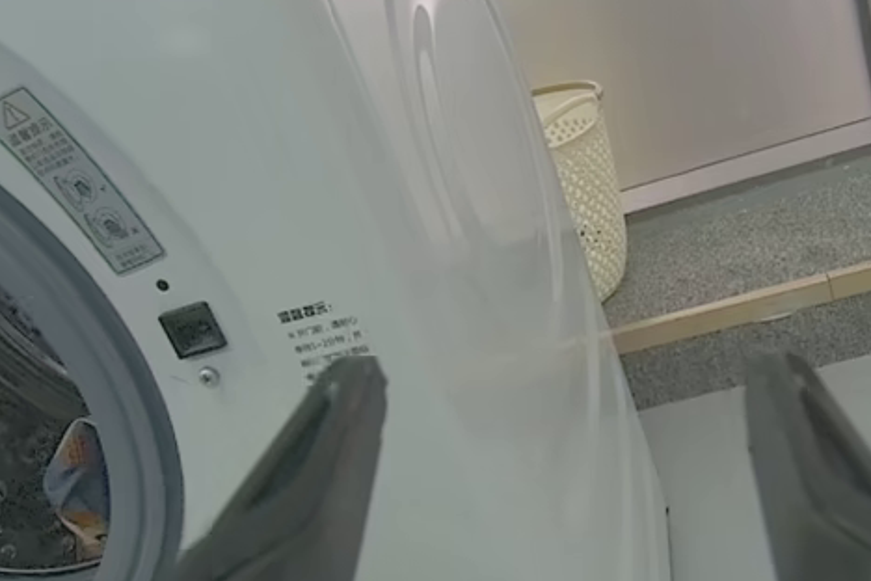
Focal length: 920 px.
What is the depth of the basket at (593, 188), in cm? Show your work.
Real size ≈ 24.8 cm
Edge pixels: (564, 85), (620, 282)
Size in pixels = sqrt((620 - 564)^2 + (282 - 85)^2) = 205 px
Distance = focal length * real size / size in pixels = 920 * 24.8 / 205 = 111.3 cm
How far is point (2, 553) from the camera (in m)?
0.55
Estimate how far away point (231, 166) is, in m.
0.34
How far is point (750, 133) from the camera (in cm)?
127.3
